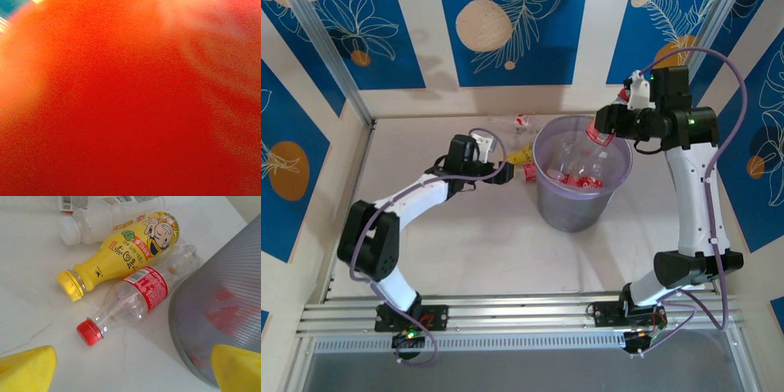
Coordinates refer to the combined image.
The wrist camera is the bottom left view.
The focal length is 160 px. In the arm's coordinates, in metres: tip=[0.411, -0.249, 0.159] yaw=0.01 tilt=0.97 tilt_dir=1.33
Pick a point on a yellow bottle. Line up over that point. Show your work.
Yellow bottle: pixel (126, 253)
Spot straight below the gripper: (97, 366)
Error right in the picture ≈ 0.017 m
Error up in the picture ≈ 0.142 m
Picture right, in the arm's axes = (cos(yaw), sin(yaw)) = (cos(0.01), sin(0.01)) = (1.000, 0.010)
Picture up, in the arm's axes = (-sin(yaw), cos(yaw)) = (-0.010, 1.000)
Move = error right × picture right + error up × picture up = 0.017 × (1.000, 0.010) + 0.142 × (-0.010, 1.000) = (0.016, 0.142) m
New position = tip + move = (0.411, -0.249) + (0.016, 0.142) = (0.427, -0.107) m
Length of the move = √(0.016² + 0.142²) = 0.143 m
Already lined up (within 0.02 m)? 0.143 ≥ 0.02, so no
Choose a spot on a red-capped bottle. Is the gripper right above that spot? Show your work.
Red-capped bottle: pixel (138, 296)
Spot straight below the gripper: (97, 366)
Error right in the picture ≈ 0.036 m
Error up in the picture ≈ 0.080 m
Picture right, in the arm's axes = (cos(yaw), sin(yaw)) = (cos(0.01), sin(0.01)) = (1.000, 0.010)
Picture up, in the arm's axes = (-sin(yaw), cos(yaw)) = (-0.010, 1.000)
Move = error right × picture right + error up × picture up = 0.036 × (1.000, 0.010) + 0.080 × (-0.010, 1.000) = (0.035, 0.080) m
New position = tip + move = (0.411, -0.249) + (0.035, 0.080) = (0.446, -0.169) m
Length of the move = √(0.035² + 0.080²) = 0.087 m
Lined up (within 0.02 m)? 0.087 ≥ 0.02, so no
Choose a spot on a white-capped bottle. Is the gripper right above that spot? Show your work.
White-capped bottle: pixel (102, 220)
Spot straight below the gripper: (97, 366)
Error right in the picture ≈ -0.020 m (measured parallel to the ground, though from here the point appears right of the landing spot)
Error up in the picture ≈ 0.195 m
Picture right, in the arm's axes = (cos(yaw), sin(yaw)) = (cos(0.01), sin(0.01)) = (1.000, 0.010)
Picture up, in the arm's axes = (-sin(yaw), cos(yaw)) = (-0.010, 1.000)
Move = error right × picture right + error up × picture up = -0.020 × (1.000, 0.010) + 0.195 × (-0.010, 1.000) = (-0.022, 0.195) m
New position = tip + move = (0.411, -0.249) + (-0.022, 0.195) = (0.389, -0.054) m
Length of the move = √((-0.022)² + 0.195²) = 0.196 m
Lined up (within 0.02 m)? 0.196 ≥ 0.02, so no
